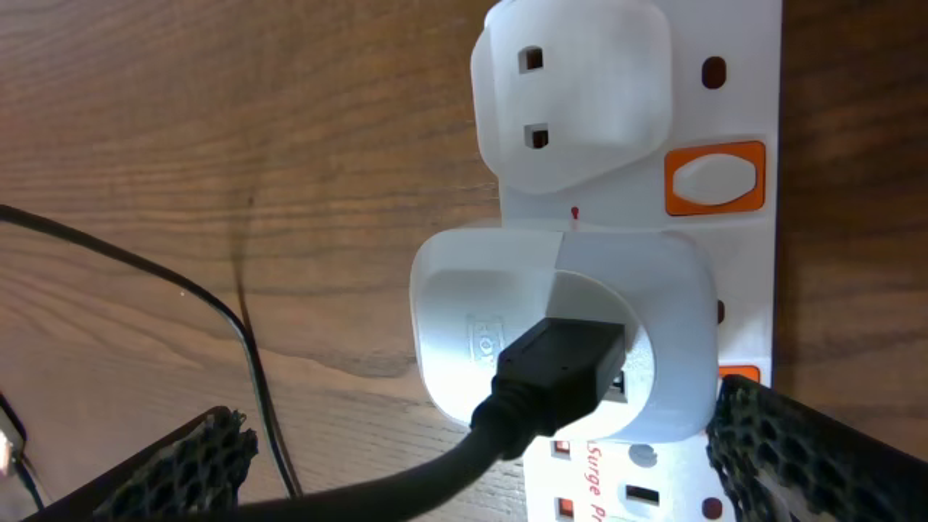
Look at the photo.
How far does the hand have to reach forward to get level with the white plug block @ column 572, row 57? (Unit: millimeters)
46
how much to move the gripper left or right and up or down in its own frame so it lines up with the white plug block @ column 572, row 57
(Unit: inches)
right 1.0, up 2.7
